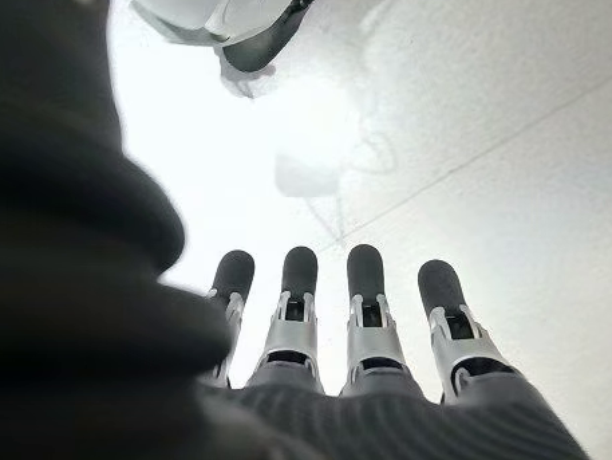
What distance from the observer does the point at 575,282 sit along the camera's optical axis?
0.65 m

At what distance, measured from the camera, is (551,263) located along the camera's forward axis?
2.095 feet

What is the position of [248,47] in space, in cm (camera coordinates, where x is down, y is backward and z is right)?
(-22.6, -51.7, -7.2)

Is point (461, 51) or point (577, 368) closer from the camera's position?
point (461, 51)

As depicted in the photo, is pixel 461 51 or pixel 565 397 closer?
pixel 461 51

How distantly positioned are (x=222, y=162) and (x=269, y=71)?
0.13m

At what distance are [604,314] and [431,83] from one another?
0.50m

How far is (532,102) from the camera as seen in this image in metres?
0.56

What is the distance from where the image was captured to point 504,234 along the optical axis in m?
0.62

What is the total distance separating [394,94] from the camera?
1.790 ft

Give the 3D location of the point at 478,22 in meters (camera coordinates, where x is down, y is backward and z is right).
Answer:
(-0.256, -0.521, 0.214)

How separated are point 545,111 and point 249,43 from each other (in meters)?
0.40

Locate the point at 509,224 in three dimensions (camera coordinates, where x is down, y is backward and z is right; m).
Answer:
(-0.007, -0.614, 0.310)

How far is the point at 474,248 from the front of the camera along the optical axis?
0.62 metres

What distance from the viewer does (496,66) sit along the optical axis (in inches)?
21.20

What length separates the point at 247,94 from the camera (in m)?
0.54

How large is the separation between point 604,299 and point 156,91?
2.514ft

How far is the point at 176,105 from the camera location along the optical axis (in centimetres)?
53.8

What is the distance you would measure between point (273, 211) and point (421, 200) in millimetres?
218

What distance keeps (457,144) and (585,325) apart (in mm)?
407
